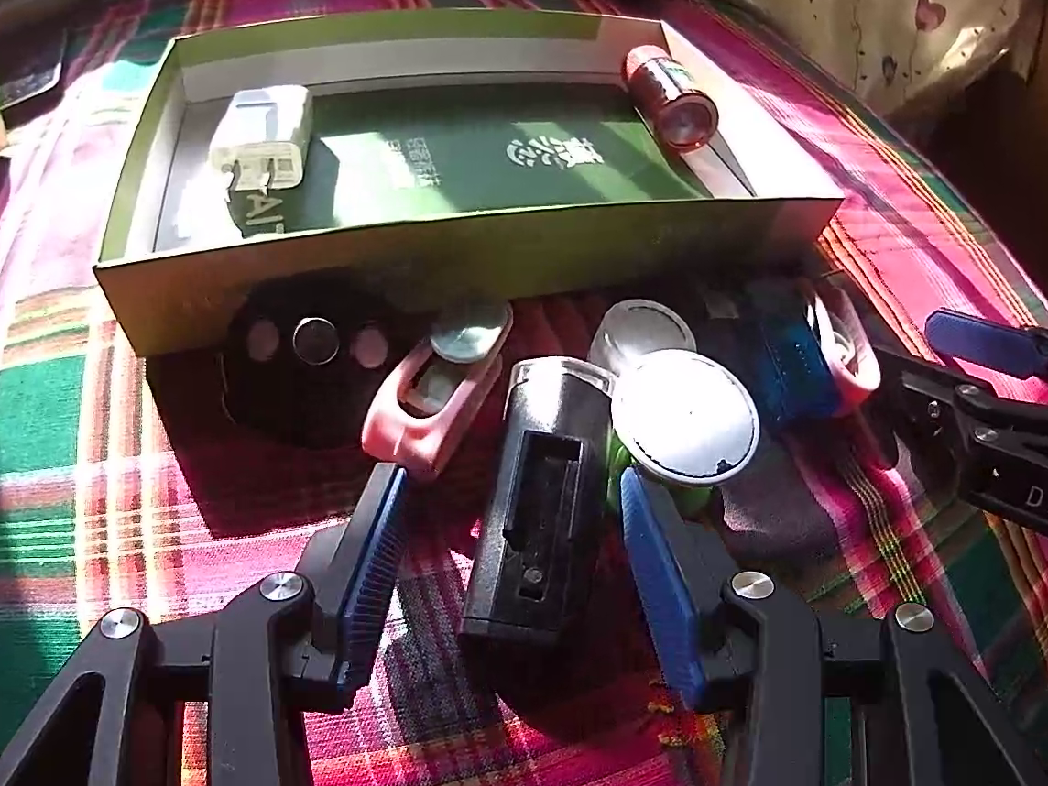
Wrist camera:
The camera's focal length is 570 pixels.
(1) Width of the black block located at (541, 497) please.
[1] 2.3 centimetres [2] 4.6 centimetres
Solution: [1] 2.3 centimetres
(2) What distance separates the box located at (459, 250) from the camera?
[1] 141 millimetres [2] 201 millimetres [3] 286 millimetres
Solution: [1] 141 millimetres
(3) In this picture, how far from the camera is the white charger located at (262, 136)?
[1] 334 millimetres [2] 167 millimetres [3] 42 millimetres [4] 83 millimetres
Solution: [2] 167 millimetres
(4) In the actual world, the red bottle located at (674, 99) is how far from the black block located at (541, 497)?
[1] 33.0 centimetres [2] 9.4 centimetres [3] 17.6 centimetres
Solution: [3] 17.6 centimetres
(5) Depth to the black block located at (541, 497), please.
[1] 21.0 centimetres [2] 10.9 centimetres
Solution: [2] 10.9 centimetres
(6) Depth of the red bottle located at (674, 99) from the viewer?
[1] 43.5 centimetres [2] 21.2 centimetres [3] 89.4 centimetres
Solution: [2] 21.2 centimetres
